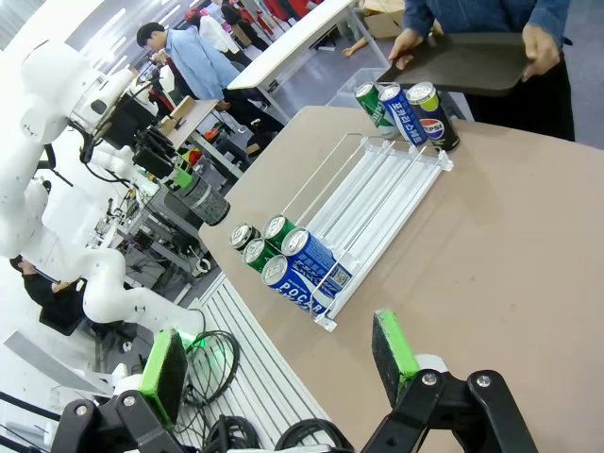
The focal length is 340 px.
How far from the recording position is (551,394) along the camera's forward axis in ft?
0.970

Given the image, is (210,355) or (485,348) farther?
(210,355)

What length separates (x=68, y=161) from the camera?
3061 mm

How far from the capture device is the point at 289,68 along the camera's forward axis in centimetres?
434.6

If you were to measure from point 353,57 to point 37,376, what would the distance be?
4375 millimetres

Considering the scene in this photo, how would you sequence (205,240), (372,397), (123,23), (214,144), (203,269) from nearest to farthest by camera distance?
(372,397), (205,240), (203,269), (214,144), (123,23)

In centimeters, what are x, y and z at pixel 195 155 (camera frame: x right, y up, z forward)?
(-135.0, 100.1, 413.8)

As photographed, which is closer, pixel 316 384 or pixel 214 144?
pixel 316 384

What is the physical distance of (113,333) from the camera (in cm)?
331.9

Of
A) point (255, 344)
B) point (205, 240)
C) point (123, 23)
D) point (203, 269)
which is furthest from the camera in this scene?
point (123, 23)

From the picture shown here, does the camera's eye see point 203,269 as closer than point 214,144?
Yes

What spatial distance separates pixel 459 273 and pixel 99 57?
5.572 meters

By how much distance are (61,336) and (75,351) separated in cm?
22.1

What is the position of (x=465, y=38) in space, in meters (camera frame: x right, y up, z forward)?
(0.411, 0.494, 0.700)

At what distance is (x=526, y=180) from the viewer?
0.474m

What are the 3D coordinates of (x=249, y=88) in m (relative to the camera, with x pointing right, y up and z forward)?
(-0.313, 0.862, 1.892)

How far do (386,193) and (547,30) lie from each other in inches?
19.61

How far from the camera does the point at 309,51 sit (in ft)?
14.416

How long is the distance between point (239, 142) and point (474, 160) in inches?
133.24

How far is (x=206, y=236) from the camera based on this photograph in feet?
3.560

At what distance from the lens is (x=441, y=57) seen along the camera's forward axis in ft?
2.362

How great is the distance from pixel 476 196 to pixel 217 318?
32.60 inches

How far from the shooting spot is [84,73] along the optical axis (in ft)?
1.300
